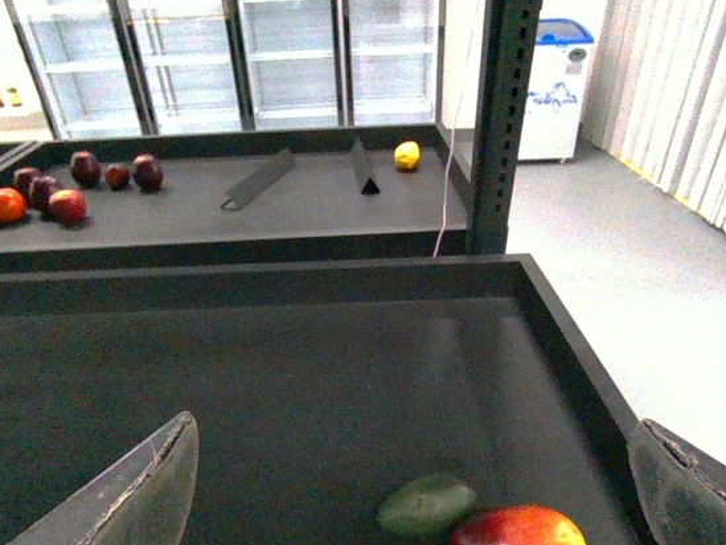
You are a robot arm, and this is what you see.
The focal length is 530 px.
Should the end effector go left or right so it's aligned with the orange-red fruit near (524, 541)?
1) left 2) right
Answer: 2)
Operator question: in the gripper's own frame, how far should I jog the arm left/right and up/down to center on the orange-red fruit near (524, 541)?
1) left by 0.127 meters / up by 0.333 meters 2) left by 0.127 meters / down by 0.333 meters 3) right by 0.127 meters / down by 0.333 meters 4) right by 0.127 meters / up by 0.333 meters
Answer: 3)
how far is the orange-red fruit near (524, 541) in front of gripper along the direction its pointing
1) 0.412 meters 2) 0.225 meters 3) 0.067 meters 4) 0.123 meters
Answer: 2)
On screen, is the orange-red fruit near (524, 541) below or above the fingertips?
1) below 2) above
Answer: 1)
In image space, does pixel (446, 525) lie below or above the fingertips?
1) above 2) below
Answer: 2)
